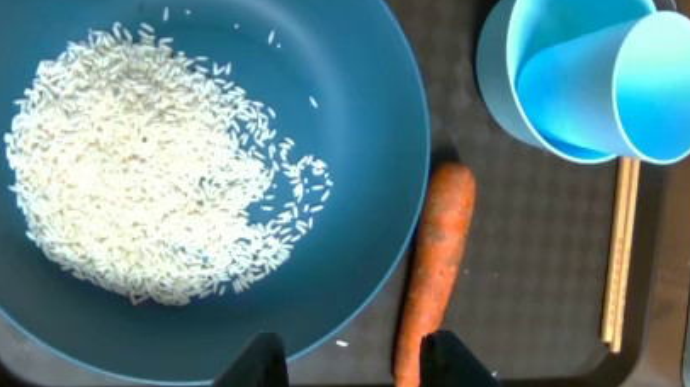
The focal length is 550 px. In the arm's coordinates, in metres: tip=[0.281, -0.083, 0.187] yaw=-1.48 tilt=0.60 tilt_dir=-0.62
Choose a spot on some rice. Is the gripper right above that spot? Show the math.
Rice: at (140, 138)
Spot straight below the gripper: (192, 226)
Error right in the image ≈ -0.023 m
Error up in the image ≈ 0.042 m
Image right, in the arm's axes = (cos(yaw), sin(yaw)) = (cos(-1.48), sin(-1.48)) = (0.091, -0.996)
Image up, in the arm's axes = (-sin(yaw), cos(yaw)) = (0.996, 0.091)
Move = error right * image right + error up * image up = -0.023 * (0.091, -0.996) + 0.042 * (0.996, 0.091) = (0.040, 0.027) m
Goal = tip + move = (0.281, -0.083) + (0.040, 0.027) = (0.321, -0.056) m
Distance to move = sqrt(0.040^2 + 0.027^2) = 0.048 m
Lined up (within 0.02 m)? 0.048 >= 0.02, so no
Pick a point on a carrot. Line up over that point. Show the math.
Carrot: at (449, 196)
Spot straight below the gripper: (192, 226)
Error right in the image ≈ 0.133 m
Error up in the image ≈ 0.014 m
Image right, in the arm's axes = (cos(yaw), sin(yaw)) = (cos(-1.48), sin(-1.48)) = (0.091, -0.996)
Image up, in the arm's axes = (-sin(yaw), cos(yaw)) = (0.996, 0.091)
Move = error right * image right + error up * image up = 0.133 * (0.091, -0.996) + 0.014 * (0.996, 0.091) = (0.026, -0.131) m
Goal = tip + move = (0.281, -0.083) + (0.026, -0.131) = (0.307, -0.214) m
Distance to move = sqrt(0.026^2 + (-0.131)^2) = 0.134 m
Lined up already (within 0.02 m)? 0.134 >= 0.02, so no
